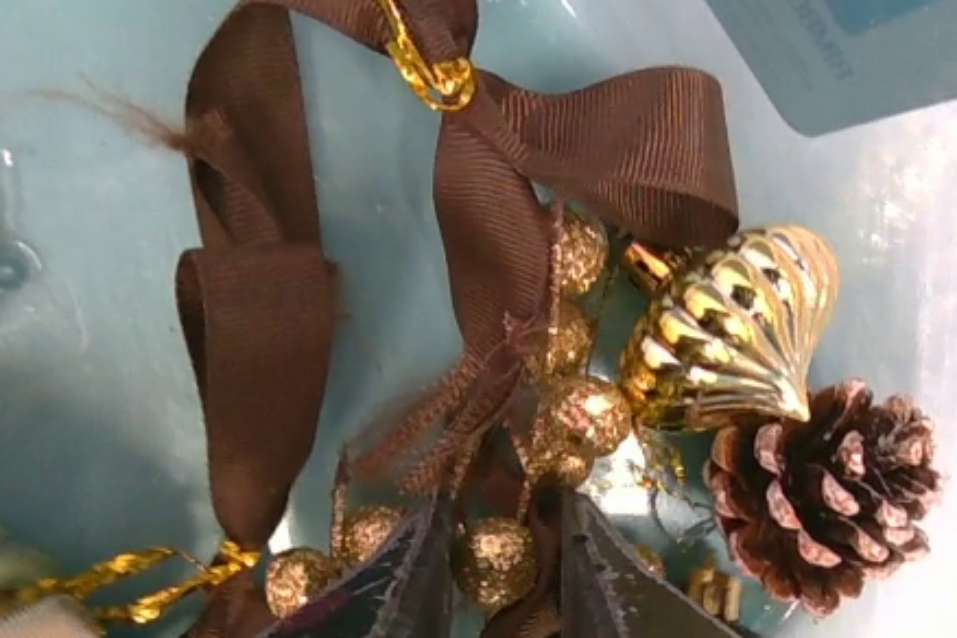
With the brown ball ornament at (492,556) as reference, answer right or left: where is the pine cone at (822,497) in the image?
right
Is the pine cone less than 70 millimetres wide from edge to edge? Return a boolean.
True
